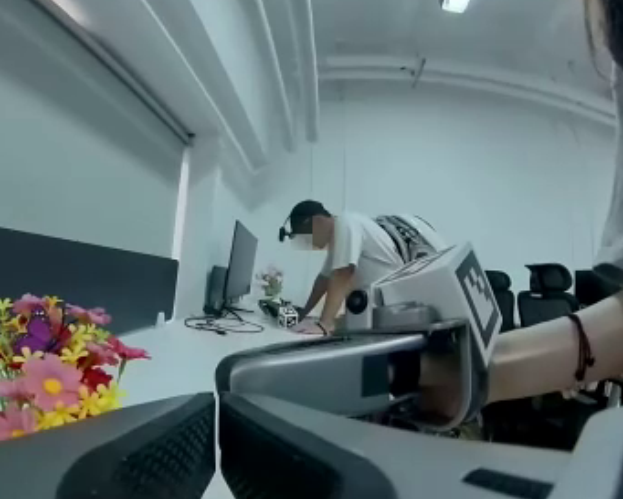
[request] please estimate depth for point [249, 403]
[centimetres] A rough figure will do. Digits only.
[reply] 9
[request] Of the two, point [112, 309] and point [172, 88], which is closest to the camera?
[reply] point [112, 309]
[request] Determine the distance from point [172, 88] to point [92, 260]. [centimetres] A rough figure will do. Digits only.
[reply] 100
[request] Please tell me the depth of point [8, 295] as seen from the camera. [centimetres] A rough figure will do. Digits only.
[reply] 27
